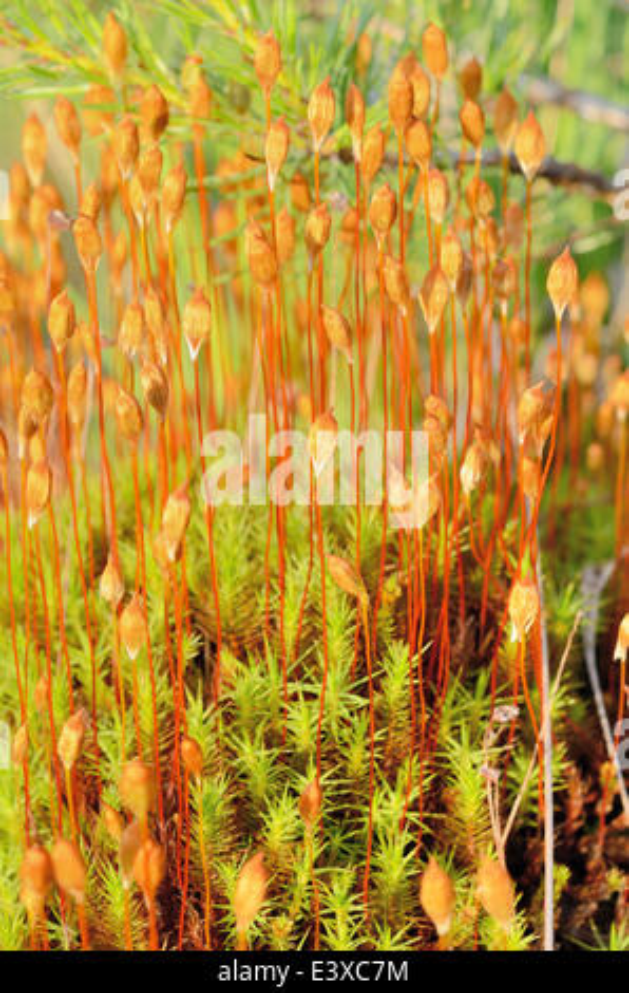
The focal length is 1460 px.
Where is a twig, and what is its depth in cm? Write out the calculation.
Location: (539, 736)
Edges: (503, 848), (579, 613)
Size in the image = √((579 - 503)² + (848 - 613)²) = 247 px
Actual size ≈ 2.4 cm
Depth = focal length × actual size / size in the image = 1460 × 2.4 / 247 = 14.2 cm
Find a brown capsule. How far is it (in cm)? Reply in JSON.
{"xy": [437, 896], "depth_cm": 12.3}
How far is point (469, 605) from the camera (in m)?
0.166
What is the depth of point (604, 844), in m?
0.156
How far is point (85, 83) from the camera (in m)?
0.170
